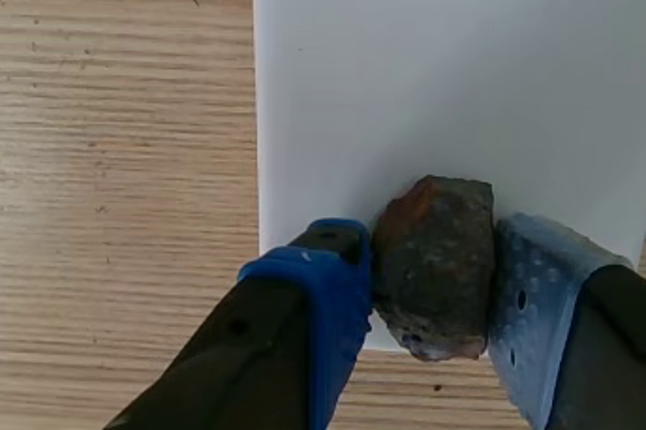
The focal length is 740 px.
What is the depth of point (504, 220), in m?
0.118
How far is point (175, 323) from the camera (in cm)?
13.9
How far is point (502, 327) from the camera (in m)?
0.125
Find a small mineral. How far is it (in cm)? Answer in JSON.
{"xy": [434, 233], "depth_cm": 12.0}
